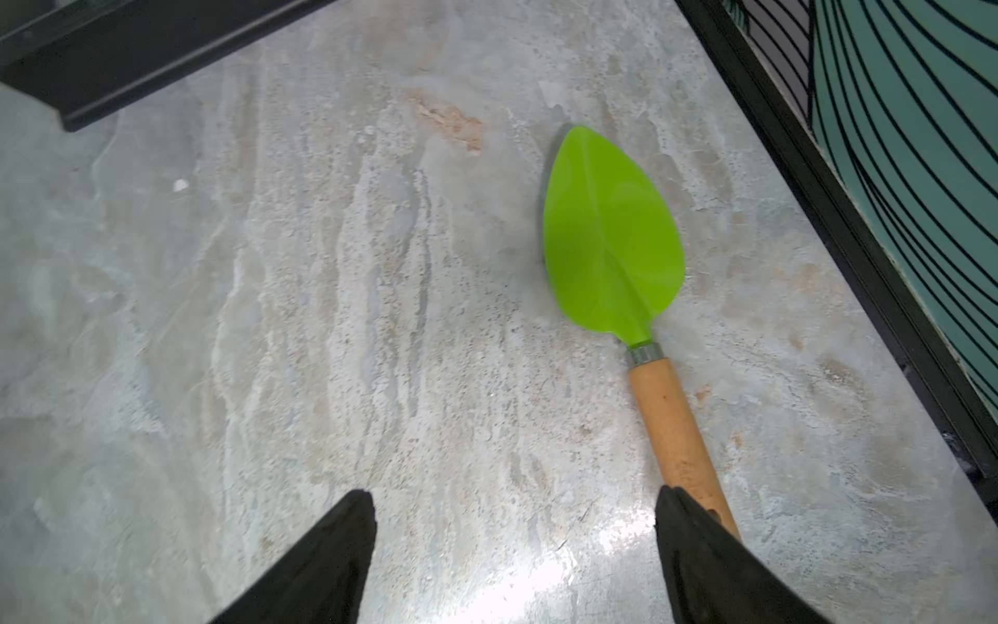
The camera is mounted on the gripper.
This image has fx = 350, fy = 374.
Operator: How far should you strafe to line up with the shovel near (615, 263)?
Robot: Right by 55 millimetres
Operator: how far till the fingertips are even with the shovel near (615, 263)
Robot: 109 millimetres
Operator: Given the wrist camera frame, should the end effector be moved up or down to point directly at the shovel near (615, 263)?
Robot: Up
